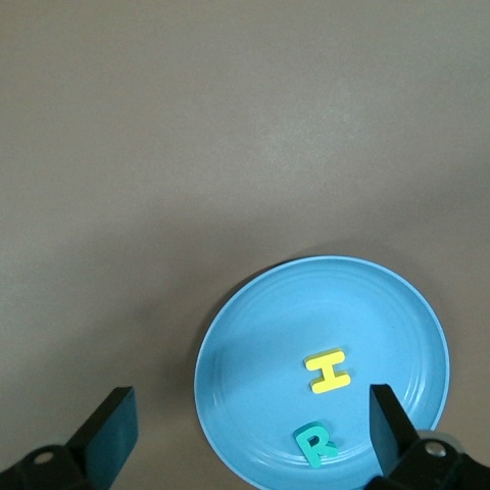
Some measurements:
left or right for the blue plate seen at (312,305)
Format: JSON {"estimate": "right"}
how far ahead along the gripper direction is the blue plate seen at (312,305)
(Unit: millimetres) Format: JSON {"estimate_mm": 148}
